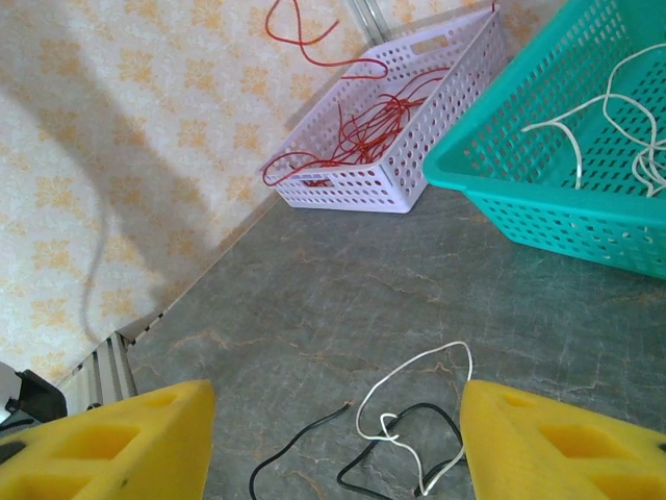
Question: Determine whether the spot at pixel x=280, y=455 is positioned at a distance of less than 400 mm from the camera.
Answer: yes

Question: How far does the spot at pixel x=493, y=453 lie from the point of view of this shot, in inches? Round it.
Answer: 3 in

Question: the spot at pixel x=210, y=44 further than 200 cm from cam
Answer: no

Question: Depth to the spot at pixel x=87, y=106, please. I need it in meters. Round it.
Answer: 0.59 m

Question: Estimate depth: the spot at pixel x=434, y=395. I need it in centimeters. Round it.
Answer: 30 cm

